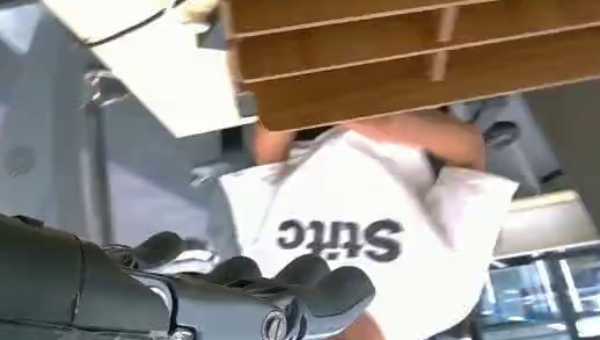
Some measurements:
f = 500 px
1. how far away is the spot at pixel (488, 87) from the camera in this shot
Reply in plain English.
From where the picture was taken, the spot at pixel (488, 87) is about 10.6 inches away.
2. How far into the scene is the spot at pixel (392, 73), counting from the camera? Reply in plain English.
The camera's distance to the spot at pixel (392, 73) comes out to 10.6 inches.
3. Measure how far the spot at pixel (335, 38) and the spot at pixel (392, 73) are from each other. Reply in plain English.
As the crow flies, the spot at pixel (335, 38) to the spot at pixel (392, 73) is 1.7 inches.
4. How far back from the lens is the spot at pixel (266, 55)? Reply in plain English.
The spot at pixel (266, 55) sits 9.4 inches from the camera.
